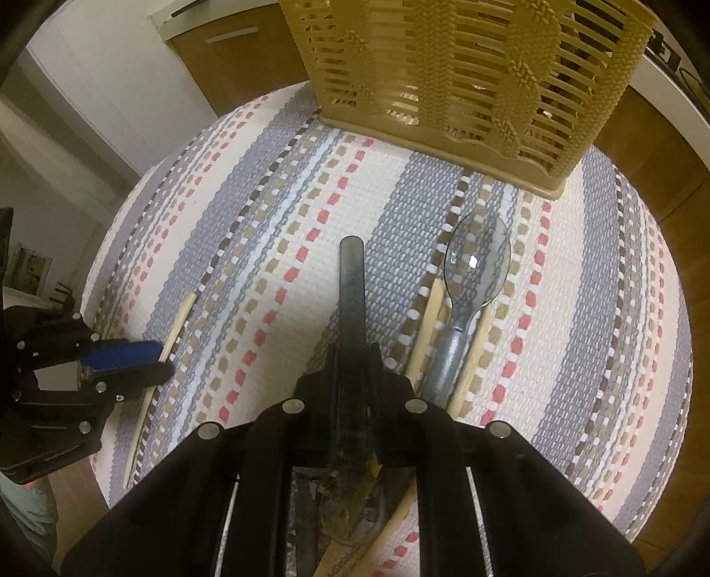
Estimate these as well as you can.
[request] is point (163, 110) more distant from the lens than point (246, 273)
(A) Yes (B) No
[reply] (A) Yes
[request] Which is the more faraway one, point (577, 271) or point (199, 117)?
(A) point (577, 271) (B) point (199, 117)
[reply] (B) point (199, 117)
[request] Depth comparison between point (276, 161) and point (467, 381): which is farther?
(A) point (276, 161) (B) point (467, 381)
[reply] (A) point (276, 161)
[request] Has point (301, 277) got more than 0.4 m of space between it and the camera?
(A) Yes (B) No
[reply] (B) No
